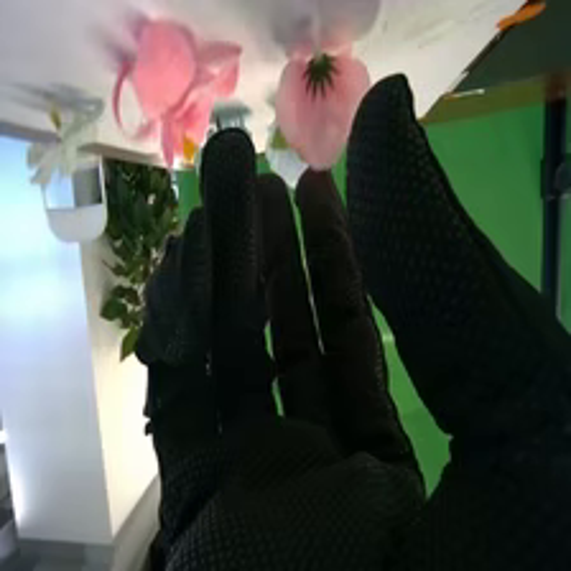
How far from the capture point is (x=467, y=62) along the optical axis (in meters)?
0.214

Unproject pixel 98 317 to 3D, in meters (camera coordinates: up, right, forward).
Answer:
(-0.157, -1.565, 2.353)

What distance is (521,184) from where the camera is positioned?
1.394 ft

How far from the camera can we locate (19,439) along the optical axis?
242.6 centimetres

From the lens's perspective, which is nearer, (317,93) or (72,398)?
(317,93)

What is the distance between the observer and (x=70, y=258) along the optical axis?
88.35 inches

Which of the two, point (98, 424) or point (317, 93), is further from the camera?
point (98, 424)

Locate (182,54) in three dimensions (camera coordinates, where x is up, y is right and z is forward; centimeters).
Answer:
(5.6, -4.6, 12.5)

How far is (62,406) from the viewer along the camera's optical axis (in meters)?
2.363

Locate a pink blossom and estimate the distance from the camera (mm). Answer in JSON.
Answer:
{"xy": [322, 108], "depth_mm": 131}

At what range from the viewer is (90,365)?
2.318 meters

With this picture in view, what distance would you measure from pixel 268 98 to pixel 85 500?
3.021 m

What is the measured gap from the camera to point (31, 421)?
2401 mm

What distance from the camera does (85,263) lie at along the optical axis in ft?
7.371

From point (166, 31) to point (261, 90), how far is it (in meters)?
0.084

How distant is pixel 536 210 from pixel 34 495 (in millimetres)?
3444

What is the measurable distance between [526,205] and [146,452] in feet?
10.422

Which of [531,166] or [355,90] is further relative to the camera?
[531,166]
